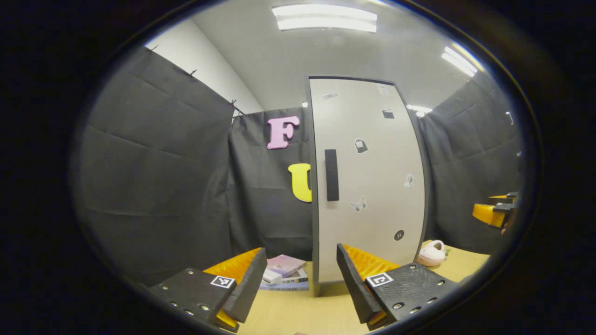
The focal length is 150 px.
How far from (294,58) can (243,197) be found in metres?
2.412

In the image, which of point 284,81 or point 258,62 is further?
point 284,81

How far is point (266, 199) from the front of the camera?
1.017 metres

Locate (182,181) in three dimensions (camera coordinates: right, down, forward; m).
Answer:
(-0.679, 0.082, 0.688)

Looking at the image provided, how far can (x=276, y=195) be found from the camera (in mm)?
1023

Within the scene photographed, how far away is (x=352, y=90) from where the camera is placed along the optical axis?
455 millimetres

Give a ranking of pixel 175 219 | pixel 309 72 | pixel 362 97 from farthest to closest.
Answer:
1. pixel 309 72
2. pixel 175 219
3. pixel 362 97

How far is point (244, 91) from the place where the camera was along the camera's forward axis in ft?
7.568

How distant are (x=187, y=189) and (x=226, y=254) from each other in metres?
0.599

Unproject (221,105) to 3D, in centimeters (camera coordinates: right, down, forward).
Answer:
(-69.1, -66.1, 111.9)

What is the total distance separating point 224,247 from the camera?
2.780 ft

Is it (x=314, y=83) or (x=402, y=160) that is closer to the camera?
(x=402, y=160)

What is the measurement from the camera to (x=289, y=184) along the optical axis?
3.449ft

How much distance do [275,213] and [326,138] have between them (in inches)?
29.86

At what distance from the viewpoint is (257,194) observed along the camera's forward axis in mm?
1031

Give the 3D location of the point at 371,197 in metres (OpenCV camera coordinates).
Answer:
(0.207, 0.092, 0.372)

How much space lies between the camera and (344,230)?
1.200ft

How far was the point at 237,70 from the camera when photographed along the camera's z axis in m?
1.887

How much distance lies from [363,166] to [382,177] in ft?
0.222

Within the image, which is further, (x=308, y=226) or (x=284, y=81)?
(x=284, y=81)

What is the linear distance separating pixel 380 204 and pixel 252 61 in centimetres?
270.1

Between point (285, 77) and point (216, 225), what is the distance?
2.792 metres

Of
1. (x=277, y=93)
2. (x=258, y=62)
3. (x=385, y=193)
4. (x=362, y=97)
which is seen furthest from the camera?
(x=277, y=93)
